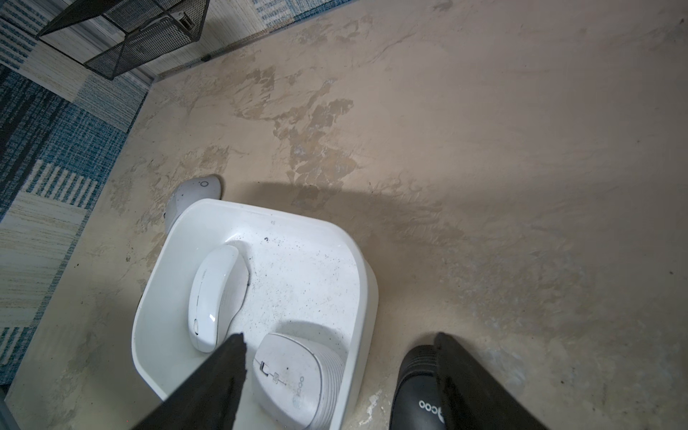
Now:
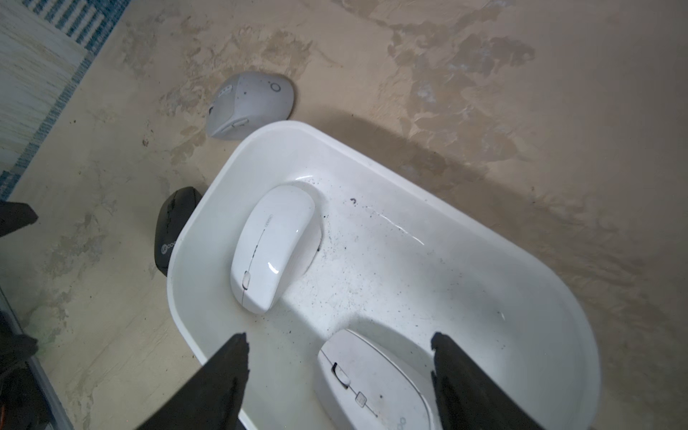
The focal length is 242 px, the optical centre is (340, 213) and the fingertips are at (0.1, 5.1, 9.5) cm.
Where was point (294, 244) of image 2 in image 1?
[223, 285]
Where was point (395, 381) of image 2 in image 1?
[297, 352]
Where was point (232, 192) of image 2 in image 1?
[175, 264]
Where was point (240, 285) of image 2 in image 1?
[193, 333]
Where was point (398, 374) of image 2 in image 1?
[299, 347]
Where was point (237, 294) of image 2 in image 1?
[194, 341]
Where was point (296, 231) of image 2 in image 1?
[224, 275]
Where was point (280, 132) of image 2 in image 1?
[197, 210]
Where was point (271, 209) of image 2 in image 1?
[206, 266]
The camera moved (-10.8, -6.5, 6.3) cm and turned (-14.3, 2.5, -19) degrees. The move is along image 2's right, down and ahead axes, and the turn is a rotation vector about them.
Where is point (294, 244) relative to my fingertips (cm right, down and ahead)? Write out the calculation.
Match in image 1: (223, 285)
Lens distortion: small
Corrected for the turn = (223, 285) rotated by (14.3, -2.5, 19) degrees = (205, 181)
Disparity in x = 205 - 294 = -89 px
Pixels from centre = 205 - 340 = -135 px
Depth = (focal length × move right - pixels from centre × move ahead) / disparity = (242 × (-10.8) - (-135) × 6.3) / (-89) = (-2613.6 - (-850.5)) / (-89) = -1763.1 / (-89) = 19.8 cm
Right of the camera = (x - centre x) × depth / focal length = (294 - 340) × 19.8 / 242 = -3.8 cm
Down from the camera = (y - centre y) × depth / focal length = (244 - 213) × 19.8 / 242 = 2.5 cm
From the fingertips = (right, down, depth) - fingertips = (-3.8, 2.5, 19.8) - (0.1, 5.1, 9.5) = (-3.9, -2.6, 10.3) cm
Would the fingertips close on that exact spot? no
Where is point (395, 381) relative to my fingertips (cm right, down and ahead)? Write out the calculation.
Match in image 1: (297, 352)
Lens distortion: small
Corrected for the turn = (297, 352) rotated by (14.3, -2.5, 19) degrees = (261, 262)
Disparity in x = 261 - 395 = -134 px
Pixels from centre = 261 - 340 = -79 px
Depth = (focal length × move right - pixels from centre × move ahead) / disparity = (242 × (-10.8) - (-79) × 6.3) / (-134) = (-2613.6 - (-497.7)) / (-134) = -2115.9 / (-134) = 15.8 cm
Right of the camera ≈ 3.6 cm
Down from the camera ≈ 10.3 cm
From the fingertips = (right, down, depth) - fingertips = (3.6, 10.3, 15.8) - (0.1, 5.1, 9.5) = (3.5, 5.2, 6.3) cm
Would the fingertips close on that exact spot? no
